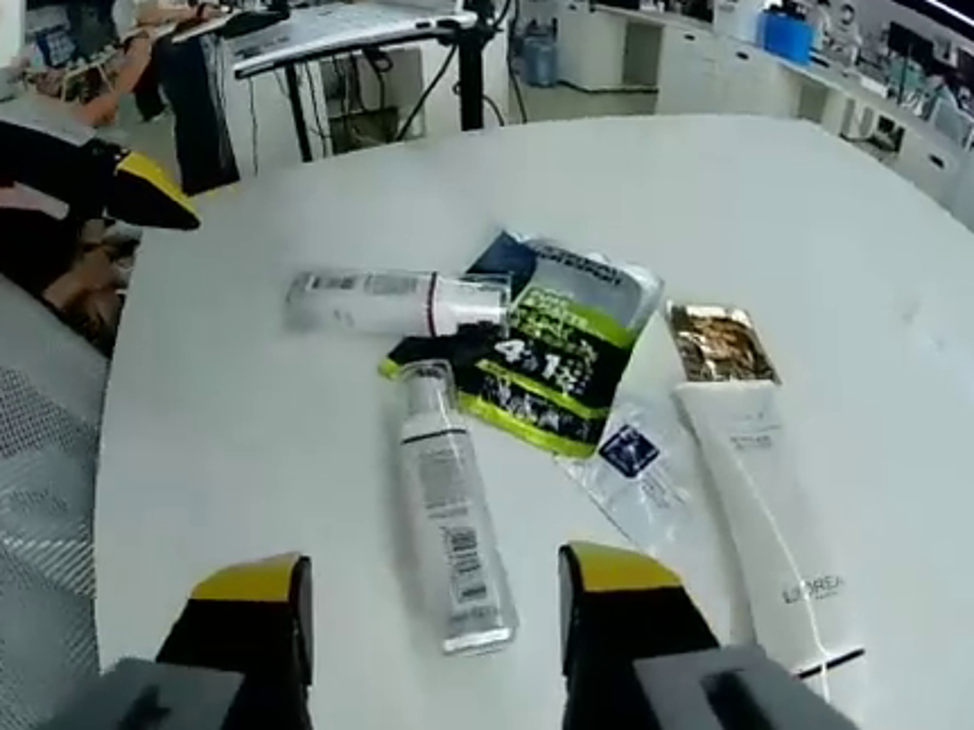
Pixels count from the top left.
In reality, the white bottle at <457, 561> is 3 centimetres wide.
